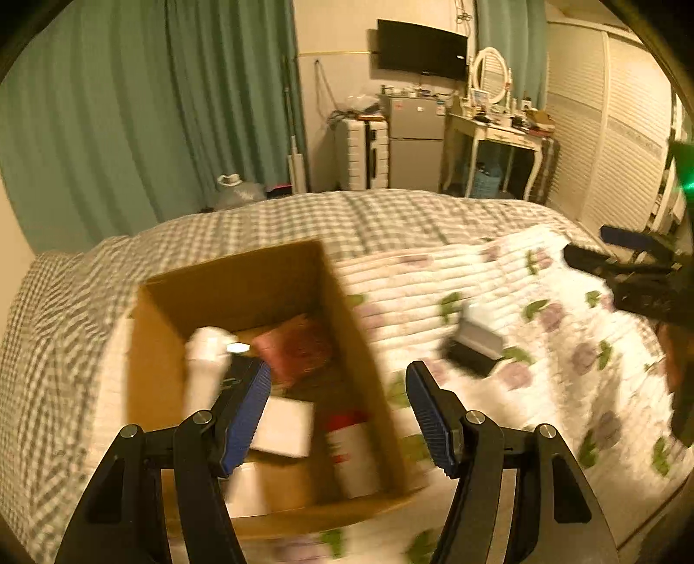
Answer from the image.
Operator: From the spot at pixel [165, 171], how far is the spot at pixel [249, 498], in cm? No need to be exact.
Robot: 176 cm
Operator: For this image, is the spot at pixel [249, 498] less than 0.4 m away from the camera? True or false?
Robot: True
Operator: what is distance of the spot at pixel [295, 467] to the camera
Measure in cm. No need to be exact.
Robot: 20 cm
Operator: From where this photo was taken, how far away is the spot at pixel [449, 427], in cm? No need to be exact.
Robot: 7 cm
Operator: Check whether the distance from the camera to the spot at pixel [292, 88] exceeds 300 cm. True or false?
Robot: False
